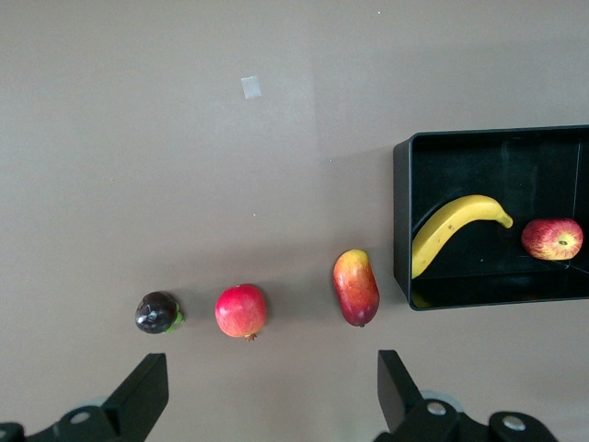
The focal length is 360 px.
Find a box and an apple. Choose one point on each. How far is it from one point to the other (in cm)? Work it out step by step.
Box: pixel (532, 169), depth ≈ 56.5 cm
Apple: pixel (550, 238), depth ≈ 52.0 cm
Offset in the image plane ≈ 10.9 cm
Depth offset = 56.5 - 52.0 = 4.5 cm
Straight-line distance = √(offset in the image plane² + depth offset²) = √(10.9² + 4.5²) = 11.8 cm
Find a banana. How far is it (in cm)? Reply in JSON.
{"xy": [467, 209], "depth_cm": 53.1}
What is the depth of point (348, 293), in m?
0.53
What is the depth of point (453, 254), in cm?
58.5
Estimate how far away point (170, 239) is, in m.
0.56
